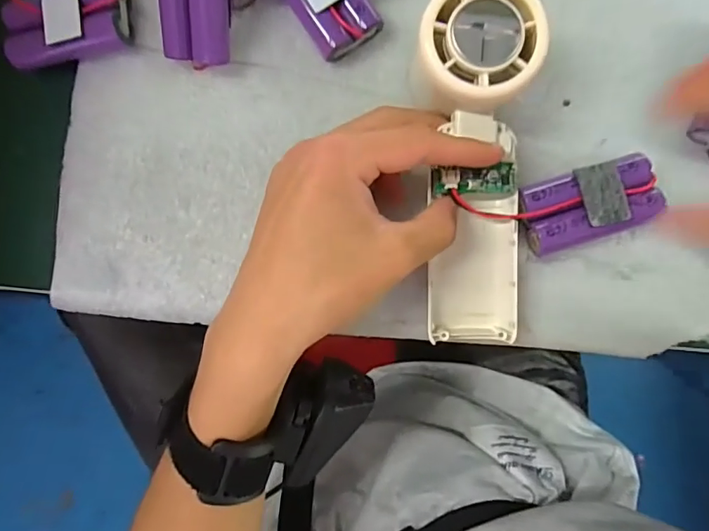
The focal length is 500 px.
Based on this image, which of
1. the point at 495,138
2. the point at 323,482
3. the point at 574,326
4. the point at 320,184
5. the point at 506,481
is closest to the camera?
the point at 320,184

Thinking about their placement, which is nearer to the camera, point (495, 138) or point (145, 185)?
point (495, 138)

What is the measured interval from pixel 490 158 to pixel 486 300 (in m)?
0.075

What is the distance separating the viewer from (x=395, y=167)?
20.3cm

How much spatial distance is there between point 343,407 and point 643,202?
17.6 cm

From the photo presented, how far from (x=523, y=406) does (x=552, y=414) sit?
0.028 meters

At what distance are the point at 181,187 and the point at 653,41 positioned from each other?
0.868 ft

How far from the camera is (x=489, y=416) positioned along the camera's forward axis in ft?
1.272

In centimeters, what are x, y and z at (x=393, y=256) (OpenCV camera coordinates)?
(1.6, -0.4, 20.5)

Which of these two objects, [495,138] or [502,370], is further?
[502,370]

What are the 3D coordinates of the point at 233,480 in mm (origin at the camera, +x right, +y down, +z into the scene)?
(-52, 92, 221)

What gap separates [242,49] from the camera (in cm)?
25.9

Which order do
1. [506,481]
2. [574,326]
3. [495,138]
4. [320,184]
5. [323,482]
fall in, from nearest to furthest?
[320,184]
[495,138]
[574,326]
[506,481]
[323,482]

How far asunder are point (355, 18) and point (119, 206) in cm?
15.8

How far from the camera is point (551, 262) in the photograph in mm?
255

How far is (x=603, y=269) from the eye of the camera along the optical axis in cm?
25.4

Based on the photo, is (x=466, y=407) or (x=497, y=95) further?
(x=466, y=407)

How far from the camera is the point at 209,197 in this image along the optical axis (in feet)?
0.856

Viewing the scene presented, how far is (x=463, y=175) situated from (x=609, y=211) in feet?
0.238

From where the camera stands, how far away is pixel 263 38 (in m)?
0.260

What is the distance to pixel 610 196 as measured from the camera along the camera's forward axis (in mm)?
237

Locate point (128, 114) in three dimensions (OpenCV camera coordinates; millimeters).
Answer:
(-120, -80, 259)

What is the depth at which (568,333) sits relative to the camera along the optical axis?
254 mm
